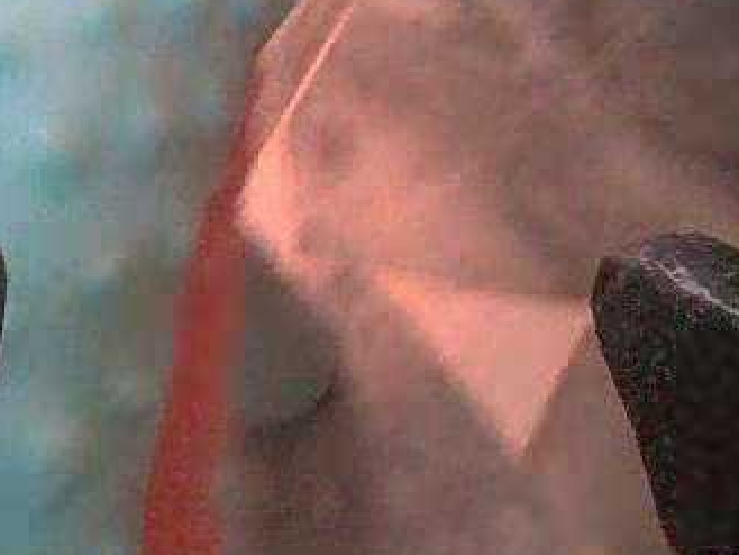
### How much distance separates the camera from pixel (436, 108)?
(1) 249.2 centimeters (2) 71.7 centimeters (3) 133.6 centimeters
2

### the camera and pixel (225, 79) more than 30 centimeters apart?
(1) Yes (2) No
2

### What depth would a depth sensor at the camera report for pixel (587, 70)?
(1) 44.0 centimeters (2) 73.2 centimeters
2

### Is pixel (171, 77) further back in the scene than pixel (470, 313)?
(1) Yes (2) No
2

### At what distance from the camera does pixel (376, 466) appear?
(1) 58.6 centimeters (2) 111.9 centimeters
1

